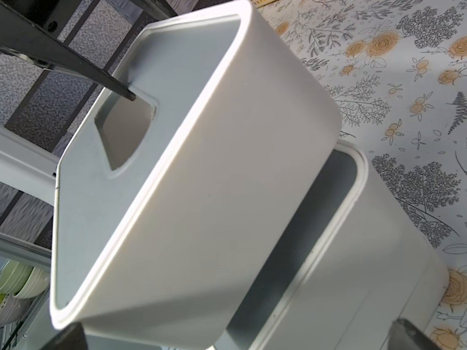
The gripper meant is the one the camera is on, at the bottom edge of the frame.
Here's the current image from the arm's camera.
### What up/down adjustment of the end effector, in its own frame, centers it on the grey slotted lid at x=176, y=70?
The gripper should go 6.3 centimeters up.

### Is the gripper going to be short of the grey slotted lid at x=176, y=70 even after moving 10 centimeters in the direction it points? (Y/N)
N

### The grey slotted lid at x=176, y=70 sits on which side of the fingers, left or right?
Pretty sure it's left.

